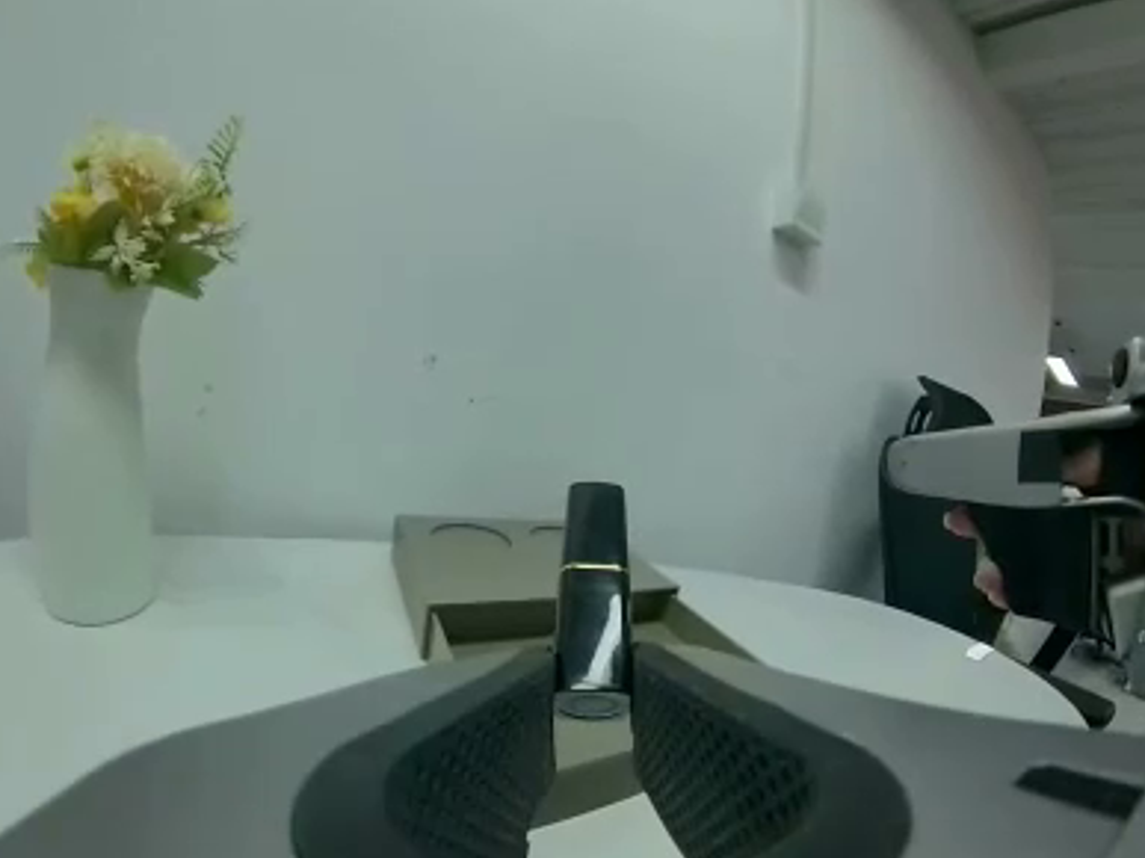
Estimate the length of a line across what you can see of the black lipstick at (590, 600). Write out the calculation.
Real size ≈ 2.2 cm
Opposite edges: (557, 600), (631, 600)
Size in the image = 631 − 557 = 74 px
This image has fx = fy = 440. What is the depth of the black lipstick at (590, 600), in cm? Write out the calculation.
Distance from the camera = focal length × real size / size in the image = 440 × 2.2 / 74 = 13.1 cm
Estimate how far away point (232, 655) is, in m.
0.241
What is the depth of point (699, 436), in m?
0.682
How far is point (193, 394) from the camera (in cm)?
39.3
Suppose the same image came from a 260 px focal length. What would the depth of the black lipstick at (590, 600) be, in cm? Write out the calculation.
Distance from the camera = focal length × real size / size in the image = 260 × 2.2 / 74 = 7.7 cm
